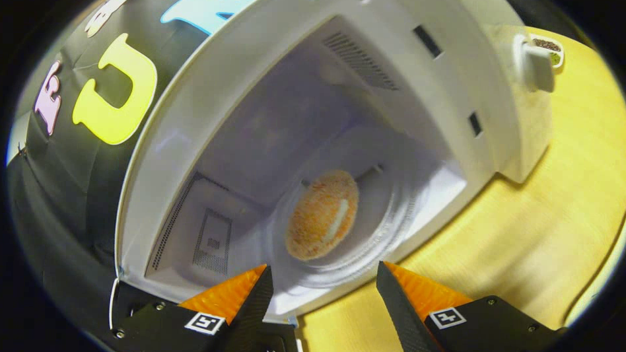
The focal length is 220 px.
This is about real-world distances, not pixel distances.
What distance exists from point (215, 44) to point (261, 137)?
0.827 ft

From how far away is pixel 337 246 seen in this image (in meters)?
0.205

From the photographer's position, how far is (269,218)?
34.1 cm

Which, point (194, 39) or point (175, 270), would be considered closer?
point (175, 270)

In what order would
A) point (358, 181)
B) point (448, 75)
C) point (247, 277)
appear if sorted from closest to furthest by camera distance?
point (448, 75) < point (247, 277) < point (358, 181)

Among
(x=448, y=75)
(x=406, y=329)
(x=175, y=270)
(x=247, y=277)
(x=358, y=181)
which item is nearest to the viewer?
(x=406, y=329)

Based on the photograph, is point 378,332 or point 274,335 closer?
point 378,332

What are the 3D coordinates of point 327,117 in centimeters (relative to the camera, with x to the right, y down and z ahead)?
(2.2, -10.4, 32.2)

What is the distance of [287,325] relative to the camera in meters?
0.195

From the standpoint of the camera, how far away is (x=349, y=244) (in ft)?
0.651

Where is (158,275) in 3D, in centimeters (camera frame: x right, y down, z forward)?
(-15.3, 10.9, 14.3)

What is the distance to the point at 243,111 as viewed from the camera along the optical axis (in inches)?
11.22

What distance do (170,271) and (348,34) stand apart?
10.37 inches

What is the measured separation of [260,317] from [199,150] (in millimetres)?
115

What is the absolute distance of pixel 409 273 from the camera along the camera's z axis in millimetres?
110

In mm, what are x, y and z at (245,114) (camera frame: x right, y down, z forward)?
(-99, -103, 289)

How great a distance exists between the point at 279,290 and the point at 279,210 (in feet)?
0.499

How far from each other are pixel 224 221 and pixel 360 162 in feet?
0.806

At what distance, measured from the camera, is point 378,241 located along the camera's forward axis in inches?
6.99

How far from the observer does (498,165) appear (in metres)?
0.131

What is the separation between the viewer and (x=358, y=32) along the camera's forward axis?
0.076 meters

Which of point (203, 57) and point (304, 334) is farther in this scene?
point (304, 334)

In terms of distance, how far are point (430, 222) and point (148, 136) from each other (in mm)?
214
